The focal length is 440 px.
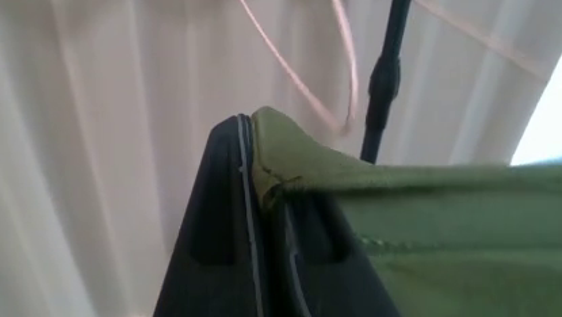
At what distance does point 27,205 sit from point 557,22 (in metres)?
1.189

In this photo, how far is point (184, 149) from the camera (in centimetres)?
81.1

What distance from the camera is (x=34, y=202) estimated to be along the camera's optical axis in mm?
730

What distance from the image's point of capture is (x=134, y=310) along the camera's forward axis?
101.9cm

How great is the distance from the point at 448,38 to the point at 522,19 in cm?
20.1

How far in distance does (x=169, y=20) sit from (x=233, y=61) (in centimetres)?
13.6

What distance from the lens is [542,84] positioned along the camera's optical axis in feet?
3.886

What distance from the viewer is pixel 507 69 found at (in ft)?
3.633

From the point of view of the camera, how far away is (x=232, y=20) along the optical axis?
714mm

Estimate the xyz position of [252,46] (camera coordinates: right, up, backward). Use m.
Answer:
(-0.052, 0.193, -0.755)

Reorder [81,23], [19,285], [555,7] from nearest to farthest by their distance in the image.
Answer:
[81,23]
[19,285]
[555,7]

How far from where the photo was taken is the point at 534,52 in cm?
111.2

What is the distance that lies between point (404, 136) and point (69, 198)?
735 mm

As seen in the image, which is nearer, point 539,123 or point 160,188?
point 160,188

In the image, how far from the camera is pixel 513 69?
1.119m

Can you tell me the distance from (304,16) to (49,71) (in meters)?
0.431

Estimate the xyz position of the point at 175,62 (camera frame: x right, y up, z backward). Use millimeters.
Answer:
(-176, 158, -707)

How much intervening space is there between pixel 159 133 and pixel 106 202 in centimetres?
19.0

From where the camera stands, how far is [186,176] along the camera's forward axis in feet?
2.771

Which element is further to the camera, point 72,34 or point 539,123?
point 539,123

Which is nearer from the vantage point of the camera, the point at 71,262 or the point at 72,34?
the point at 72,34

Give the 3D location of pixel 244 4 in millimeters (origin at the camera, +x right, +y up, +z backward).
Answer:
(-60, 245, -693)

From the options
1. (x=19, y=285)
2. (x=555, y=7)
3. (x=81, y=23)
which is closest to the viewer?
(x=81, y=23)
